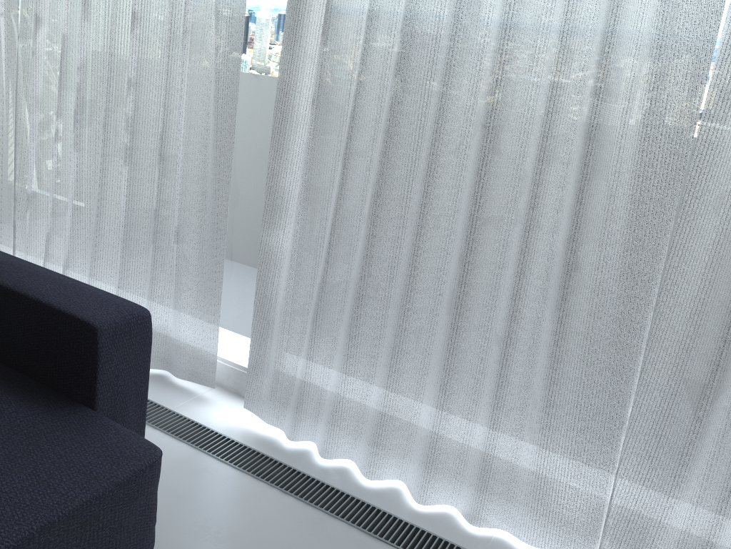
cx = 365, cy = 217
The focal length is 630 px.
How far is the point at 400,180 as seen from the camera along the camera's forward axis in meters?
1.71

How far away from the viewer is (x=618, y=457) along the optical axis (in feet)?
4.98

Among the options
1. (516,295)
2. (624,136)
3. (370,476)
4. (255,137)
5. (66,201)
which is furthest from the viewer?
(66,201)

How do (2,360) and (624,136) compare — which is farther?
(2,360)

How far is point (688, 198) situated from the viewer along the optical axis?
138cm

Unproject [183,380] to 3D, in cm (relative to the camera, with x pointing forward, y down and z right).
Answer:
(228, 59, -66)

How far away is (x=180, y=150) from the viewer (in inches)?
82.0

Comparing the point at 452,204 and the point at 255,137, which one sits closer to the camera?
the point at 452,204

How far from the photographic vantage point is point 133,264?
90.6 inches

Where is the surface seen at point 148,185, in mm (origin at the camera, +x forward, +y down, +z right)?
(2257, -117, -775)

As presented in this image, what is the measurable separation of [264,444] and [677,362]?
121 cm

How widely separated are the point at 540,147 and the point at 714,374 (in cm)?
63

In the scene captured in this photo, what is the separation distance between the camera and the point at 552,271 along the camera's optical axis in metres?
1.56

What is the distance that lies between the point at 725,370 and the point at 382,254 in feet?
2.82

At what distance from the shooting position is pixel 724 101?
4.36 feet

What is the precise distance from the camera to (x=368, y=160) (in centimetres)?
179

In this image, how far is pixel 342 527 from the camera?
5.38ft

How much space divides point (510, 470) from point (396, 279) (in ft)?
1.93

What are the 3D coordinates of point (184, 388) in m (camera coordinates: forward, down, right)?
(2.23, 0.60, -0.64)

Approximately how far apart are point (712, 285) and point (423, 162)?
2.42 feet

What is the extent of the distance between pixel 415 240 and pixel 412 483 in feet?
2.31

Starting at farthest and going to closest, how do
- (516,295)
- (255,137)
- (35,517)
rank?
1. (255,137)
2. (516,295)
3. (35,517)

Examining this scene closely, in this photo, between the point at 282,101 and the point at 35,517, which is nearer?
the point at 35,517
